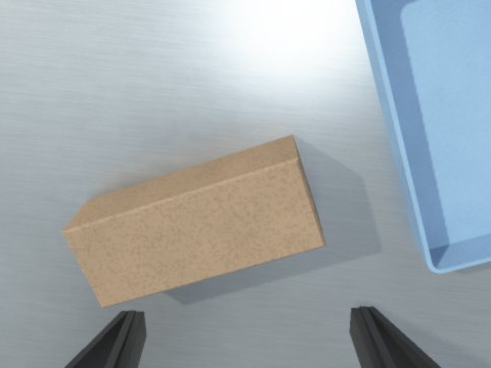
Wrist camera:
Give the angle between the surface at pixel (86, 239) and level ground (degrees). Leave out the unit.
0
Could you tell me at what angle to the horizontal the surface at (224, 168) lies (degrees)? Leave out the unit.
90
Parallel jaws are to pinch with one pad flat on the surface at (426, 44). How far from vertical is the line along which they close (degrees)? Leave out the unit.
0
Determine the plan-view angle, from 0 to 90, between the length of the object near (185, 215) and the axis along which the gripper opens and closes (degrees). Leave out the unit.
18
